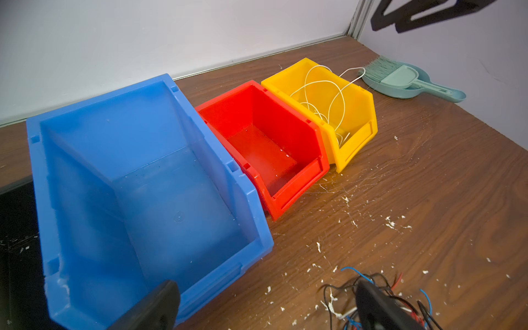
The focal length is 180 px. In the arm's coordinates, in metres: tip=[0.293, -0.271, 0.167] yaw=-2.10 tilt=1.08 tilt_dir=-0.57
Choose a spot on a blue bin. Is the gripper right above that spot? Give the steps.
Blue bin: pixel (149, 208)
Going straight down, the gripper lands at: (255, 303)
Gap right in the picture ~ -0.156 m
Gap up in the picture ~ 0.109 m
Picture right, in the arm's axes = (cos(yaw), sin(yaw)) = (cos(-2.10), sin(-2.10)) = (-0.505, -0.863)
Picture up, in the arm's axes = (-sin(yaw), cos(yaw)) = (0.863, -0.505)
Move = gap right * picture right + gap up * picture up = -0.156 * (-0.505, -0.863) + 0.109 * (0.863, -0.505) = (0.173, 0.080) m
New position = tip + move = (0.293, -0.271) + (0.173, 0.080) = (0.466, -0.191) m
Length of the move = sqrt(0.173**2 + 0.080**2) = 0.191 m
Lined up (within 0.02 m)? 0.191 >= 0.02, so no
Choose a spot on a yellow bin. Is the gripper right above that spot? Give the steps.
Yellow bin: pixel (356, 125)
Going straight down, the gripper lands at: (255, 303)
Gap right in the picture ~ 0.177 m
Gap up in the picture ~ 0.256 m
Picture right, in the arm's axes = (cos(yaw), sin(yaw)) = (cos(-2.10), sin(-2.10)) = (-0.505, -0.863)
Picture up, in the arm's axes = (-sin(yaw), cos(yaw)) = (0.863, -0.505)
Move = gap right * picture right + gap up * picture up = 0.177 * (-0.505, -0.863) + 0.256 * (0.863, -0.505) = (0.132, -0.282) m
New position = tip + move = (0.293, -0.271) + (0.132, -0.282) = (0.425, -0.553) m
Length of the move = sqrt(0.132**2 + (-0.282)**2) = 0.311 m
Lined up (within 0.02 m)? 0.311 >= 0.02, so no
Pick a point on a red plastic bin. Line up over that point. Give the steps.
Red plastic bin: pixel (268, 136)
Going straight down, the gripper lands at: (255, 303)
Gap right in the picture ~ 0.018 m
Gap up in the picture ~ 0.249 m
Picture right, in the arm's axes = (cos(yaw), sin(yaw)) = (cos(-2.10), sin(-2.10)) = (-0.505, -0.863)
Picture up, in the arm's axes = (-sin(yaw), cos(yaw)) = (0.863, -0.505)
Move = gap right * picture right + gap up * picture up = 0.018 * (-0.505, -0.863) + 0.249 * (0.863, -0.505) = (0.206, -0.141) m
New position = tip + move = (0.293, -0.271) + (0.206, -0.141) = (0.499, -0.412) m
Length of the move = sqrt(0.206**2 + (-0.141)**2) = 0.250 m
Already lined up (within 0.02 m)? 0.250 >= 0.02, so no
